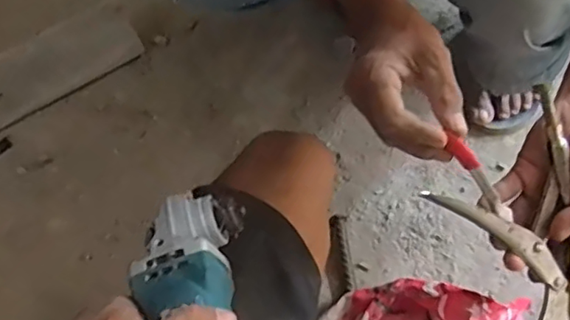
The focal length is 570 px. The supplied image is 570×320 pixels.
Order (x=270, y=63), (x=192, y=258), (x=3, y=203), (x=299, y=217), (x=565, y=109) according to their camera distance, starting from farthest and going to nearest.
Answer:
1. (x=270, y=63)
2. (x=3, y=203)
3. (x=299, y=217)
4. (x=565, y=109)
5. (x=192, y=258)

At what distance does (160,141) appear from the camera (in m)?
0.89

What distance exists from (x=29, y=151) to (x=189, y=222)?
0.56 m

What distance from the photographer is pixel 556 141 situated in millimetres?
447

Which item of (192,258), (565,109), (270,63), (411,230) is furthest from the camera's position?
(270,63)

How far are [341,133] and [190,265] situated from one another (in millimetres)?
487

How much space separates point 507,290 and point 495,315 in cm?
8.5

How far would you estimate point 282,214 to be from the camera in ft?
1.77

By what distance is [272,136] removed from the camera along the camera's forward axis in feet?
1.98

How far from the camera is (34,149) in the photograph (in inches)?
35.36

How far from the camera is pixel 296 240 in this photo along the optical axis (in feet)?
1.76

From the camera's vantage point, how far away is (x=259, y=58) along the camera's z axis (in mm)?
950

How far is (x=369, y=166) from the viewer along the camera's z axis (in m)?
0.83

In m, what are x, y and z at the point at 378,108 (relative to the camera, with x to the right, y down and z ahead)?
(0.068, -0.037, 0.411)

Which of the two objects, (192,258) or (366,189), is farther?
(366,189)

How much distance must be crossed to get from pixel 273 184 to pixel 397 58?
189 mm

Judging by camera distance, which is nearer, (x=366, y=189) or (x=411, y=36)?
(x=411, y=36)

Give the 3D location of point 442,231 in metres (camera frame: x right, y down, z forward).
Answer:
(0.214, 0.096, 0.766)

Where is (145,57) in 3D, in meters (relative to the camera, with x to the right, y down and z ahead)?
(-0.229, -0.169, 0.960)

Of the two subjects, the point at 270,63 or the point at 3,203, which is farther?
the point at 270,63

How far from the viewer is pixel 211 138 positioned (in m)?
0.87

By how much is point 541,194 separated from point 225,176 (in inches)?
11.60

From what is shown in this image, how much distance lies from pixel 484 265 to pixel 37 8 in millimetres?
877
